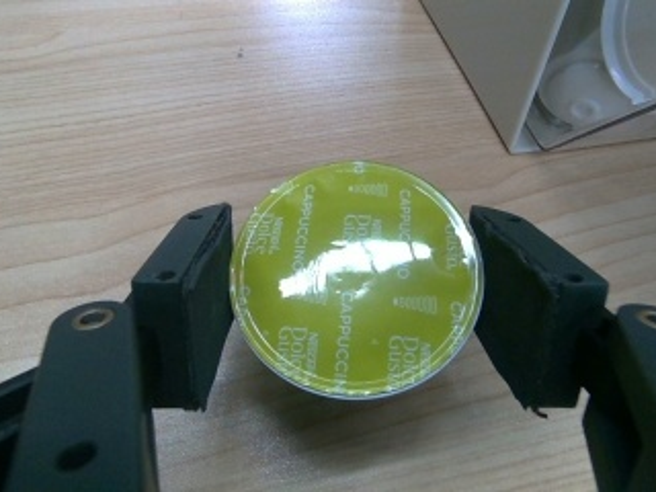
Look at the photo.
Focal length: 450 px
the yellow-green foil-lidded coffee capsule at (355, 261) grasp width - 4.8 centimeters.
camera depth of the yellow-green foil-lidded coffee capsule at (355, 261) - 8.6 centimeters.
